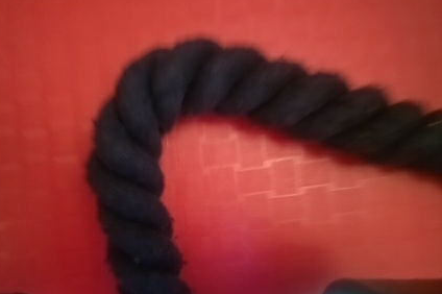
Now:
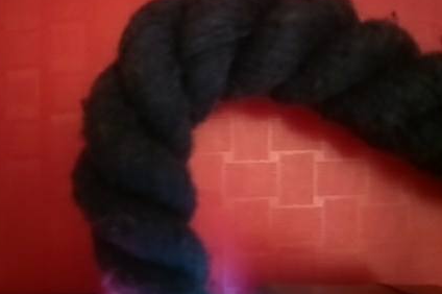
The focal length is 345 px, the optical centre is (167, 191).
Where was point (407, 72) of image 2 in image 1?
[294, 91]
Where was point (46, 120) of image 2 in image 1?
[68, 141]
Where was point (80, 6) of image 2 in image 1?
[84, 62]
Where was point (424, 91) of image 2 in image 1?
[305, 102]
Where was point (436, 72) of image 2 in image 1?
[312, 89]
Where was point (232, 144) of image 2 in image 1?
[196, 145]
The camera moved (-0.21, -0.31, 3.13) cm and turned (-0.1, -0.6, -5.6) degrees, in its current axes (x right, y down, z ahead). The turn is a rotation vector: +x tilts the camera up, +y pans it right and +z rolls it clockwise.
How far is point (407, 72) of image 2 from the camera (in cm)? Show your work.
Same point in image 1: (294, 91)
Lens distortion: too large to triangulate
Depth ≈ 4.7 cm
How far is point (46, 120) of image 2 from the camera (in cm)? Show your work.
Same point in image 1: (68, 141)
Lens distortion: small
With the camera's turn undone = (68, 141) rotated by (0.1, 0.6, 5.6) degrees = (77, 131)
Shift in x = 77 − 46 = 31 px
Pixels from centre = 77 − 167 = -90 px
Depth = (focal length × move right − pixels from centre × move ahead) ÷ shift = (345 × (-0.21) − (-90) × 3.13) ÷ 31 = (-72.45 − (-281.7)) ÷ 31 = 209.25 ÷ 31 = 6.8 cm
